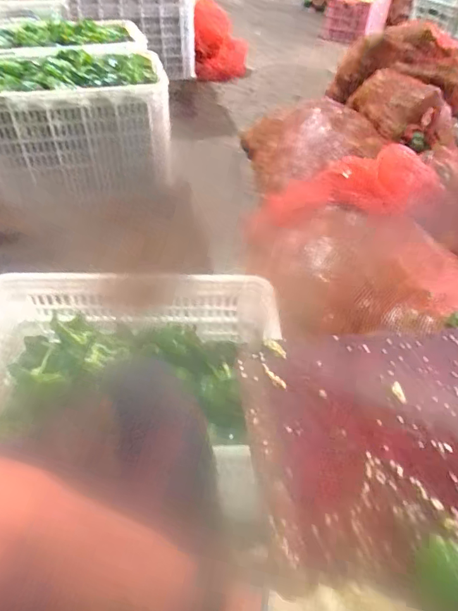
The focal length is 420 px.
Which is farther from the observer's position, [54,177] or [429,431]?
[54,177]

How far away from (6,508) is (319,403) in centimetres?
34.6

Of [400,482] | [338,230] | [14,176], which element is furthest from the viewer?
[14,176]

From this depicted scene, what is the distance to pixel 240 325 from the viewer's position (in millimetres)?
874

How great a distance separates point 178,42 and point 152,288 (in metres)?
1.398

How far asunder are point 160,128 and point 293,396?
0.868 metres

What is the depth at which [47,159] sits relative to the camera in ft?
3.576

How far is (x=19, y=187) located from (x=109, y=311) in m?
0.550

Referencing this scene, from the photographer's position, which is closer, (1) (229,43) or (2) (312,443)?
(2) (312,443)

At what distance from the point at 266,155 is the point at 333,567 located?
137.0 centimetres

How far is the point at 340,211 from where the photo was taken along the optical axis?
3.241ft

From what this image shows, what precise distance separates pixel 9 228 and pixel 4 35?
613mm

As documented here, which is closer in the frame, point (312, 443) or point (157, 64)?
point (312, 443)

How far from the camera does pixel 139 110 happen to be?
1065mm

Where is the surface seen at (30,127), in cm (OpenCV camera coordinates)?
(-48.2, -43.3, 103.3)

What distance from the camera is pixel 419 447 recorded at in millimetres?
480

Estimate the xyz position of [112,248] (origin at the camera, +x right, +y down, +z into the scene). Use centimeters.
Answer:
(-33.4, -16.3, 122.4)

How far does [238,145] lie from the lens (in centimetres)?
172.9

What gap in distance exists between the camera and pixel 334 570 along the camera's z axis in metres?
0.390

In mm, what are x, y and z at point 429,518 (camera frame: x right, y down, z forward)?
(202, 215, 429)

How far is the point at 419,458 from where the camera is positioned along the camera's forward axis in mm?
471

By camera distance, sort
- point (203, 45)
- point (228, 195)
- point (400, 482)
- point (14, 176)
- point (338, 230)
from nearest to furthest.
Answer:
1. point (400, 482)
2. point (338, 230)
3. point (14, 176)
4. point (228, 195)
5. point (203, 45)

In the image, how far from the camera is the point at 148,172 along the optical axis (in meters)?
1.132
